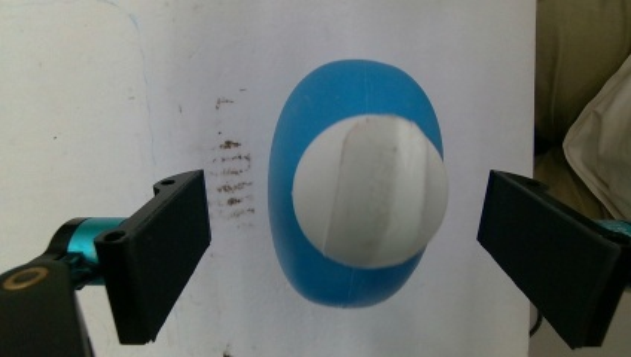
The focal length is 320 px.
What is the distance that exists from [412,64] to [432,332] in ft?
0.713

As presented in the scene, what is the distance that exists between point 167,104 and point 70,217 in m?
0.124

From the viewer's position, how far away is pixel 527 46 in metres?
0.242

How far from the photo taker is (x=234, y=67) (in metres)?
0.248

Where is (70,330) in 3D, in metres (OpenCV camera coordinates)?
(-0.037, 0.023, 0.049)

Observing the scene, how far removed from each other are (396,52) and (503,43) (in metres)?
0.081

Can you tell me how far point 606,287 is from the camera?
0.207 feet

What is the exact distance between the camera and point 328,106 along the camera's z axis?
0.086 metres

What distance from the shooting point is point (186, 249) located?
9.1 centimetres

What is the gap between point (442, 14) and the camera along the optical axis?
0.241m

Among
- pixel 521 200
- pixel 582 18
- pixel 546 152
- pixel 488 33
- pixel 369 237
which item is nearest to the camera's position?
pixel 369 237

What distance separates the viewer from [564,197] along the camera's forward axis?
0.378m

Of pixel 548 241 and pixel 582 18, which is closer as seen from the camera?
pixel 548 241

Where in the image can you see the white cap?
(369, 192)

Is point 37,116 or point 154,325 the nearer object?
point 154,325

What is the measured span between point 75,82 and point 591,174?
525 millimetres

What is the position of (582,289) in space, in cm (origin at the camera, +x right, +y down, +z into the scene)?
(5.7, 2.4, 6.7)

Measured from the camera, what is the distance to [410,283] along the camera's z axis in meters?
0.262
